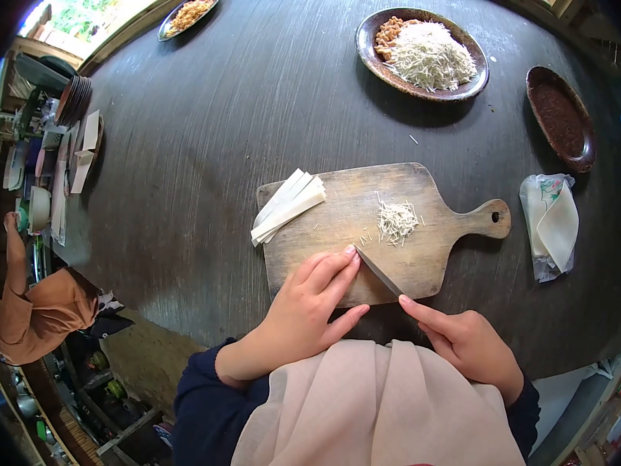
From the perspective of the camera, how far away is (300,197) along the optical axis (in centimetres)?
27.3

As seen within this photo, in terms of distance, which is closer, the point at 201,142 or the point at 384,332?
the point at 384,332

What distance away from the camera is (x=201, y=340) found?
0.337m

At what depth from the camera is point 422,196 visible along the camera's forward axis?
0.817 ft

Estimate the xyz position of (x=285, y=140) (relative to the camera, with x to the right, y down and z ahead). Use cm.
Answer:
(-3.3, -12.2, 29.6)

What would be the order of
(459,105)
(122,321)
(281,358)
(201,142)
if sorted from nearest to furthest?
(281,358) → (459,105) → (201,142) → (122,321)

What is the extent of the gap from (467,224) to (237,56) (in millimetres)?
433

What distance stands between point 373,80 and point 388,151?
108mm

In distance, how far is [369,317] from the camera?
282 millimetres

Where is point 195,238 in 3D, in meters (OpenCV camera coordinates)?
(-0.173, 0.007, 0.330)

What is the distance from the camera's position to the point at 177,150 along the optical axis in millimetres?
335

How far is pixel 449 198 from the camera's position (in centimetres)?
25.5

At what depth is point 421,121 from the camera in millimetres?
257

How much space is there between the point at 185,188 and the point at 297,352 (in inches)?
11.26

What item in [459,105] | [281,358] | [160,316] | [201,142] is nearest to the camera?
[281,358]

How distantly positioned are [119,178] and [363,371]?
21.74 inches

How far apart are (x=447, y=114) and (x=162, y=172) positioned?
44.4cm

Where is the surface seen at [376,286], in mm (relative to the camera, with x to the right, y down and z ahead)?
(77, 62, 266)

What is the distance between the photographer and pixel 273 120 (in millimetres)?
300

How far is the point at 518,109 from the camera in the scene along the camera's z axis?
0.715 ft

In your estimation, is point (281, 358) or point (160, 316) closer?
point (281, 358)

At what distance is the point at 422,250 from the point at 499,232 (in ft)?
0.361

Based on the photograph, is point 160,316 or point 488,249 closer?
point 488,249
